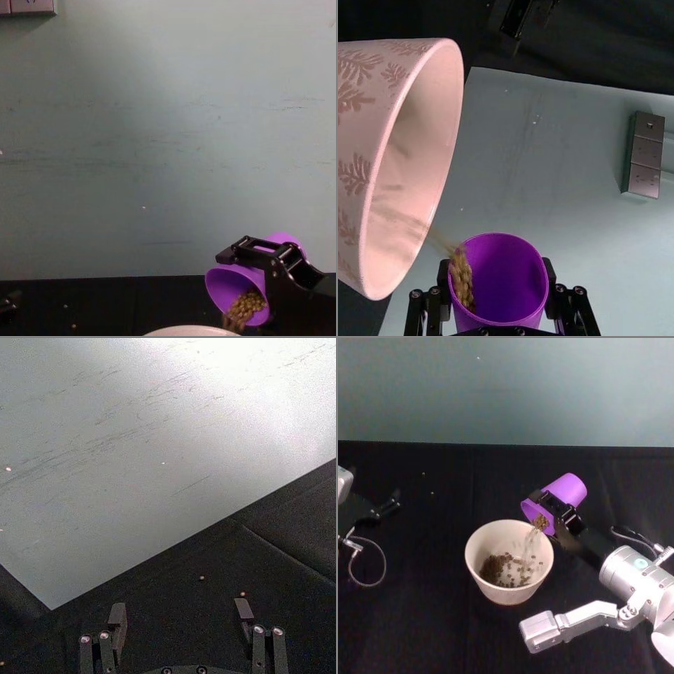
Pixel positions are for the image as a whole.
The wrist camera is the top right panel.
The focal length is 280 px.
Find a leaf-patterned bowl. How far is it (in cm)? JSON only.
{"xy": [356, 174], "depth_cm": 8.9}
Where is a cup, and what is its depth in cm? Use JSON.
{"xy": [498, 280], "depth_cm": 16.4}
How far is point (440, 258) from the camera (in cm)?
74.4
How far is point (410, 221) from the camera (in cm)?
19.4
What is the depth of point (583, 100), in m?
0.889
